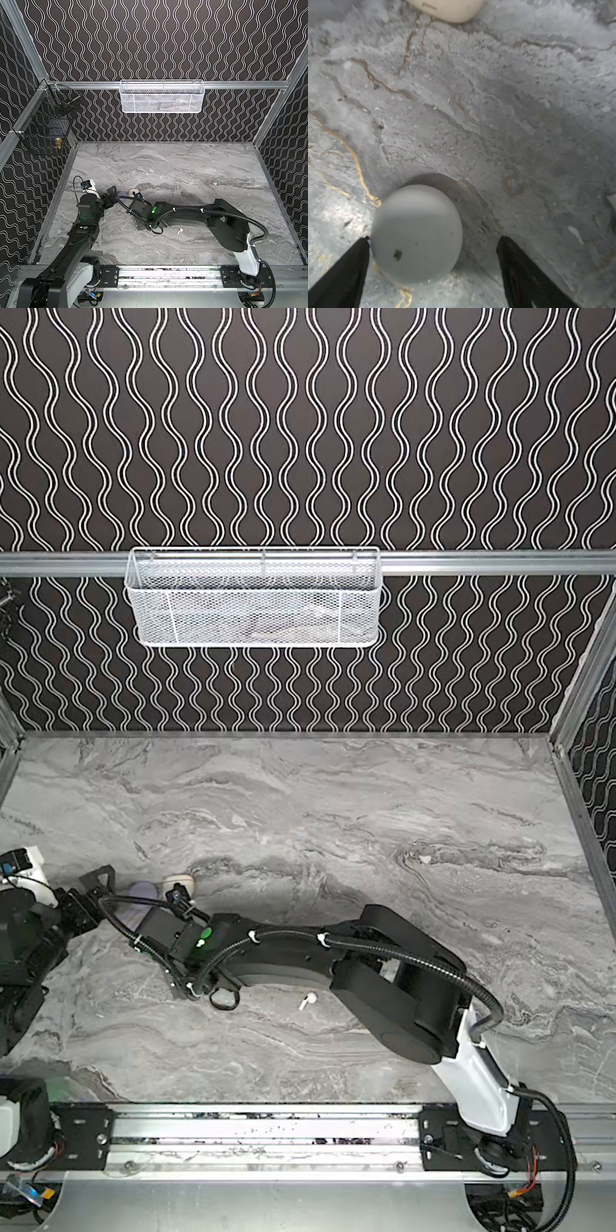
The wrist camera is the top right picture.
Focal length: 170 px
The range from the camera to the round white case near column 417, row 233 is 84 millimetres.
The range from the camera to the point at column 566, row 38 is 123 millimetres.
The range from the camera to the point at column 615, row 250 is 130 millimetres.
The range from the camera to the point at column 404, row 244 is 83 millimetres.
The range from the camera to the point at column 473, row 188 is 111 millimetres.
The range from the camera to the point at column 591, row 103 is 127 millimetres.
